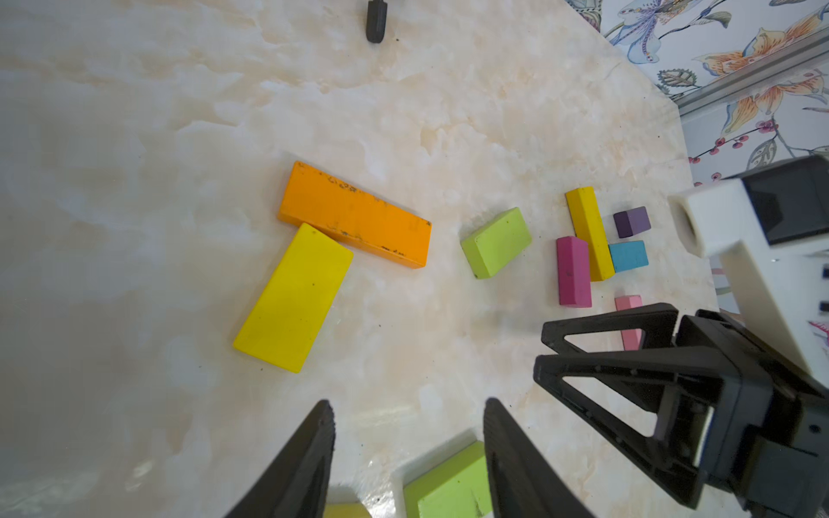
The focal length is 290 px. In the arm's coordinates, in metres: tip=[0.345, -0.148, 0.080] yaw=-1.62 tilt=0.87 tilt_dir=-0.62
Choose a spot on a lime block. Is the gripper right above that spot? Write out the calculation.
Lime block: pixel (495, 242)
Spot straight below the gripper: (340, 383)
Offset right in the image ≈ 0.108 m
Offset up in the image ≈ 0.083 m
Image right, in the arm's axes = (cos(yaw), sin(yaw)) = (cos(-1.62), sin(-1.62)) = (-0.049, -0.999)
Image up, in the arm's axes = (-sin(yaw), cos(yaw)) = (0.999, -0.049)
Move = offset right × image right + offset up × image up = 0.108 × (-0.049, -0.999) + 0.083 × (0.999, -0.049) = (0.078, -0.112) m
New position = tip + move = (0.345, -0.148) + (0.078, -0.112) = (0.423, -0.260) m
Distance to move = √(0.078² + (-0.112)²) = 0.136 m
Lined up (within 0.02 m)? 0.136 ≥ 0.02, so no
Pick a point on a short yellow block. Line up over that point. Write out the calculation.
Short yellow block: pixel (293, 297)
Spot straight below the gripper: (340, 383)
Offset right in the image ≈ -0.029 m
Offset up in the image ≈ 0.040 m
Image right, in the arm's axes = (cos(yaw), sin(yaw)) = (cos(-1.62), sin(-1.62)) = (-0.049, -0.999)
Image up, in the arm's axes = (-sin(yaw), cos(yaw)) = (0.999, -0.049)
Move = offset right × image right + offset up × image up = -0.029 × (-0.049, -0.999) + 0.040 × (0.999, -0.049) = (0.041, 0.027) m
New position = tip + move = (0.345, -0.148) + (0.041, 0.027) = (0.386, -0.121) m
Distance to move = √(0.041² + 0.027²) = 0.049 m
Lined up already (within 0.02 m)? 0.049 ≥ 0.02, so no
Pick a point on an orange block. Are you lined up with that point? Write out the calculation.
Orange block: pixel (355, 215)
Spot straight below the gripper: (340, 383)
Offset right in the image ≈ -0.001 m
Offset up in the image ≈ 0.083 m
Image right, in the arm's axes = (cos(yaw), sin(yaw)) = (cos(-1.62), sin(-1.62)) = (-0.049, -0.999)
Image up, in the arm's axes = (-sin(yaw), cos(yaw)) = (0.999, -0.049)
Move = offset right × image right + offset up × image up = -0.001 × (-0.049, -0.999) + 0.083 × (0.999, -0.049) = (0.083, -0.003) m
New position = tip + move = (0.345, -0.148) + (0.083, -0.003) = (0.428, -0.151) m
Distance to move = √(0.083² + (-0.003)²) = 0.083 m
Lined up (within 0.02 m)? 0.083 ≥ 0.02, so no
